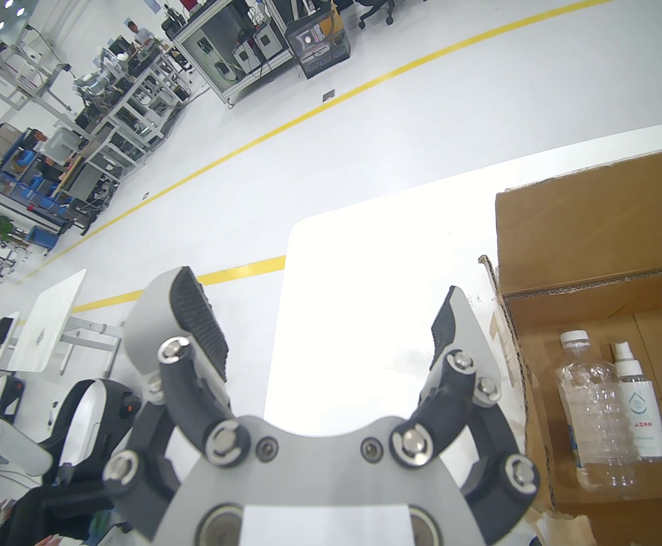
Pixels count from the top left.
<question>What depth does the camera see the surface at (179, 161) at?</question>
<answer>The distance between the lens and the surface at (179, 161) is 3.181 m.</answer>
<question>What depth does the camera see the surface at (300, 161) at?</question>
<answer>The distance between the lens and the surface at (300, 161) is 1.886 m.</answer>
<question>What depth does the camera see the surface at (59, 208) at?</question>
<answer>The distance between the lens and the surface at (59, 208) is 4.248 m.</answer>
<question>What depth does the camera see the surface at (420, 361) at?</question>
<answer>The distance between the lens and the surface at (420, 361) is 0.411 m.</answer>
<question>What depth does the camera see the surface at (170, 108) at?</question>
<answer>The distance between the lens and the surface at (170, 108) is 4.069 m.</answer>
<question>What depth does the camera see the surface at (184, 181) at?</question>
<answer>The distance between the lens and the surface at (184, 181) is 2.796 m.</answer>
